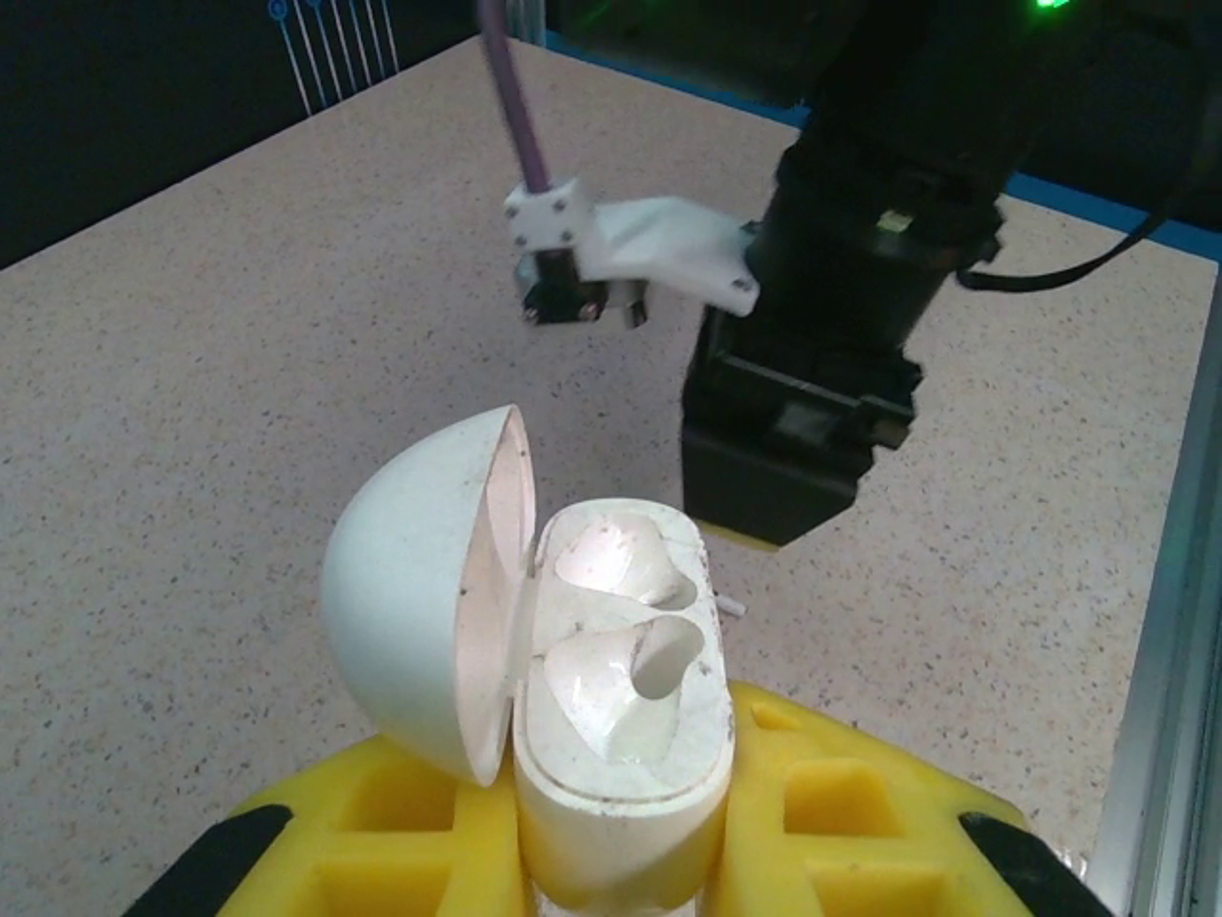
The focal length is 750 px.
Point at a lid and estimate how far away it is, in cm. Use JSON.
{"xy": [424, 595], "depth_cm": 6.2}
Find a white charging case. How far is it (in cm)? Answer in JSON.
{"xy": [621, 690], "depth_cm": 6.9}
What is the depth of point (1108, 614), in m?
0.354
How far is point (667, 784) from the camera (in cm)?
6.0
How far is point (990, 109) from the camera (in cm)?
17.1
